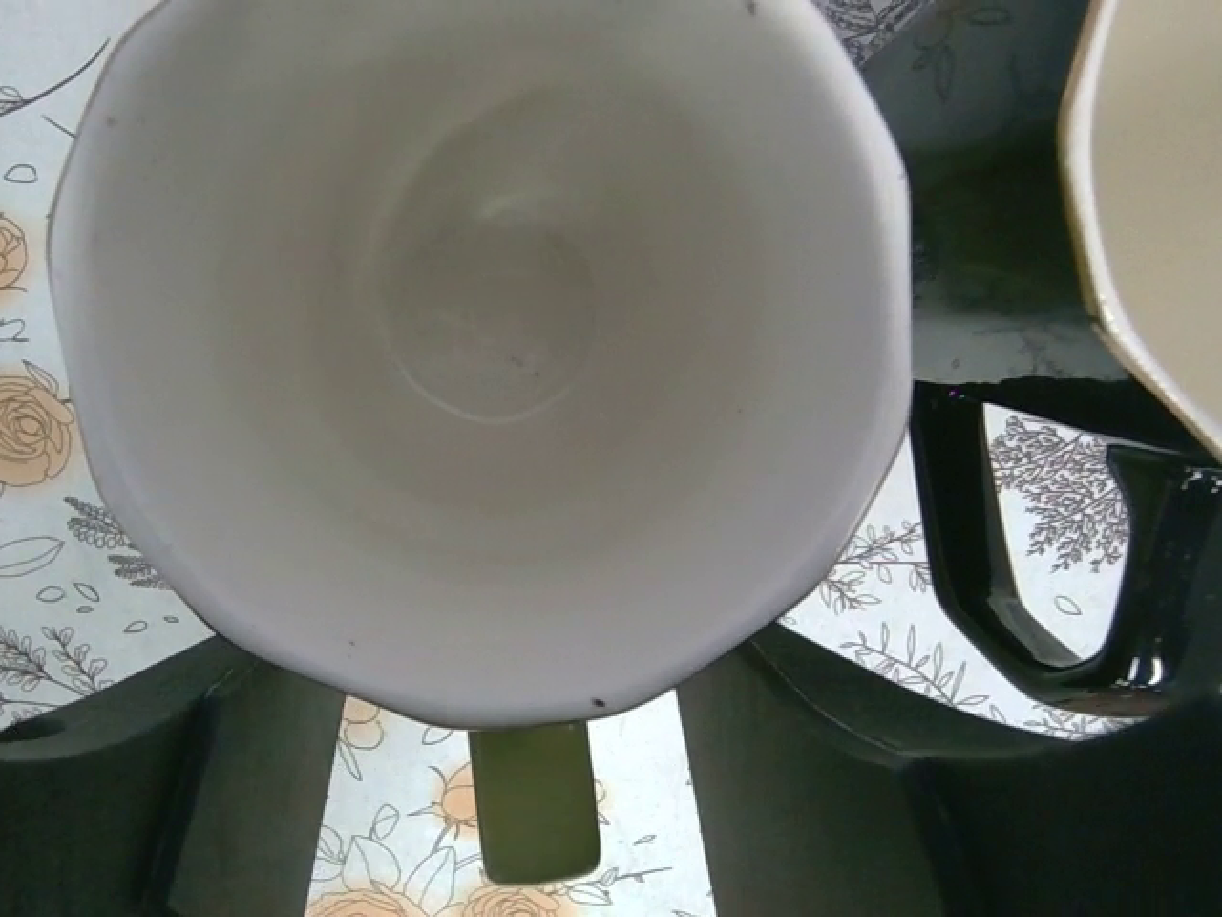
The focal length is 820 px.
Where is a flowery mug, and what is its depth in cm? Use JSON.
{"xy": [480, 243], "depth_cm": 11.1}
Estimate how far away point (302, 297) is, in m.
0.099
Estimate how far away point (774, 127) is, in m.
0.081
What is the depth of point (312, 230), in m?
0.097
